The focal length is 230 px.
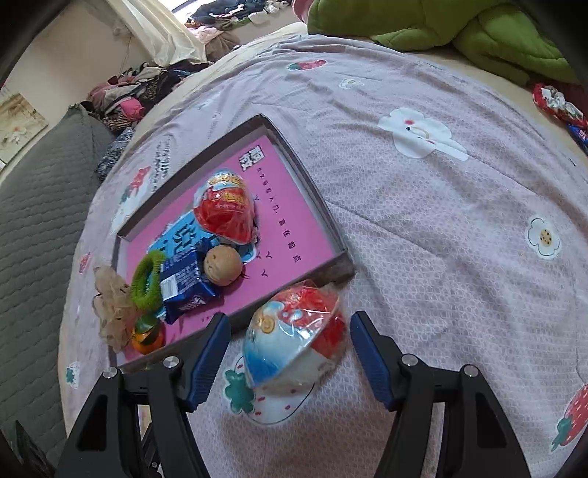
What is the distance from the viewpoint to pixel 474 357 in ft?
0.288

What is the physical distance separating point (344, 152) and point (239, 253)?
137 mm

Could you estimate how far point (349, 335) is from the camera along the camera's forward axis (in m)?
0.131

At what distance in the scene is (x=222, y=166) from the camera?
26.5 cm

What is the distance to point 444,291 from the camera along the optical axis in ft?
0.373

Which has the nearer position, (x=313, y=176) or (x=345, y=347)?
(x=345, y=347)

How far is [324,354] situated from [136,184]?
51.4cm

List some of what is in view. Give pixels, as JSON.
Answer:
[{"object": "red-and-white scrunchie", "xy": [555, 103]}]

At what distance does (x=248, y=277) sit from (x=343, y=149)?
0.150 m

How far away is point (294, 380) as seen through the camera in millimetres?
104

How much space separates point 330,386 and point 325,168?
0.589 feet

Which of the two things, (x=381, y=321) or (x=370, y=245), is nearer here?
(x=381, y=321)

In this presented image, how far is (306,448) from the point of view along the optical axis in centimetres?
10.6

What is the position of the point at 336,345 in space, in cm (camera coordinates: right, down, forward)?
(2.3, 4.5, 10.9)

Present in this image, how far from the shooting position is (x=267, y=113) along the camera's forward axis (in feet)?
0.940

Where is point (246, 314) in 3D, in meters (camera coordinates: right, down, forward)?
(-0.030, 0.038, 0.144)

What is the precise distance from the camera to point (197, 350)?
3.27 inches
